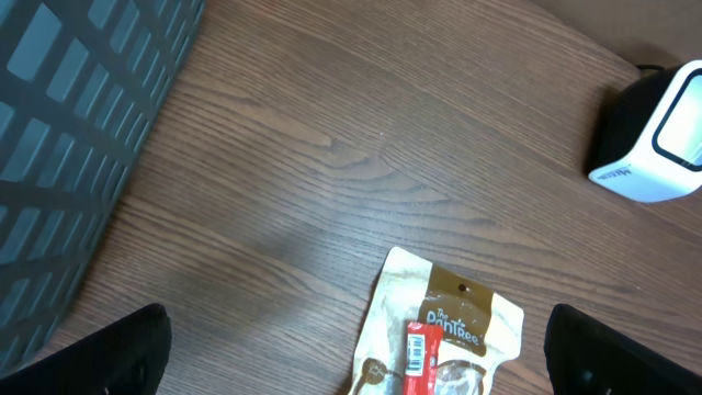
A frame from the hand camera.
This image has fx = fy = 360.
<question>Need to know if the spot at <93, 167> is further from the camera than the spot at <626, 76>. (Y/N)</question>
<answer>N</answer>
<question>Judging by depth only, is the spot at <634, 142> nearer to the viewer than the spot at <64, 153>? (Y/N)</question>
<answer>N</answer>
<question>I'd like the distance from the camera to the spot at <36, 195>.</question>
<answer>174 mm</answer>
